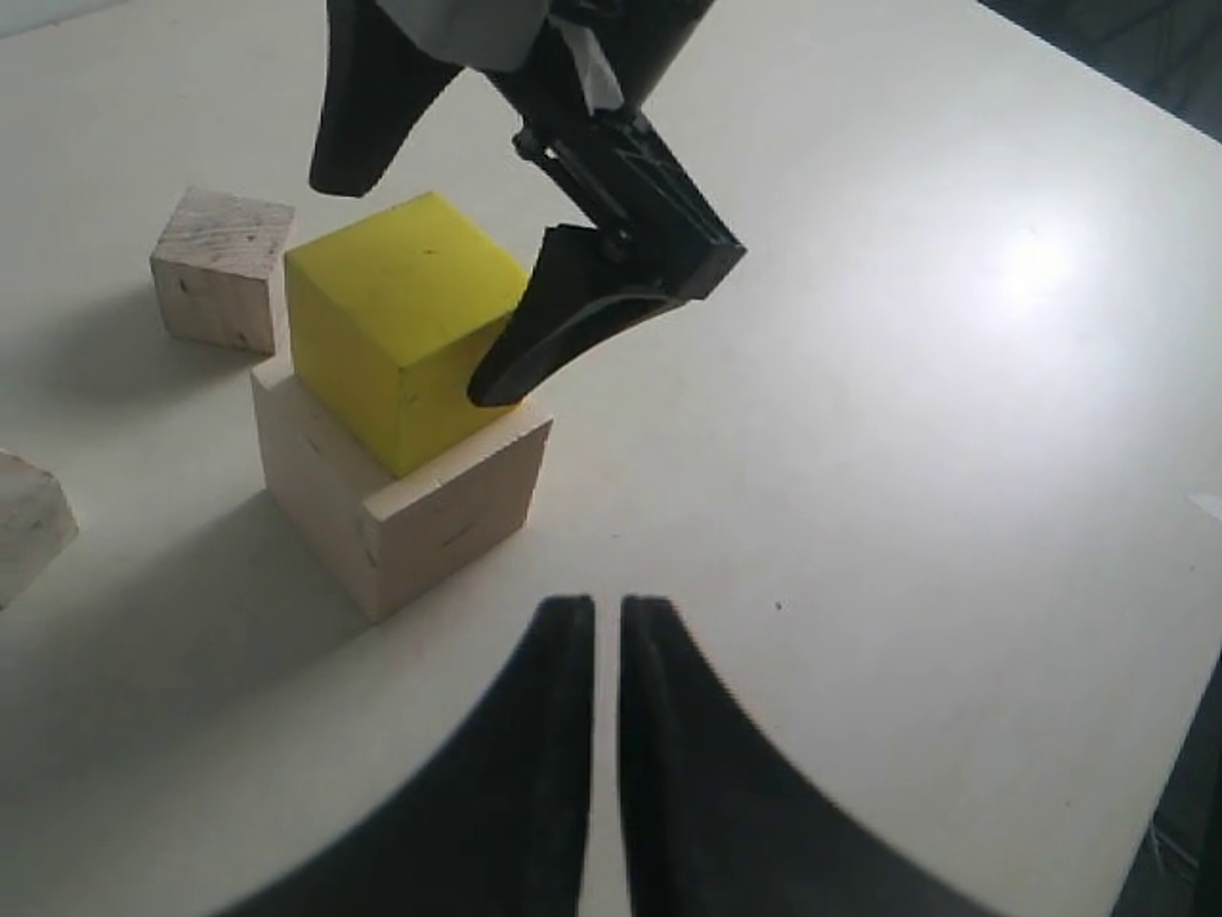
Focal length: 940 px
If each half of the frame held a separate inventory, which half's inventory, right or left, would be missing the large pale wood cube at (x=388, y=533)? right
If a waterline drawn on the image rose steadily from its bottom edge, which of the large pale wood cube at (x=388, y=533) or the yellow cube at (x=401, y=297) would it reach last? the yellow cube
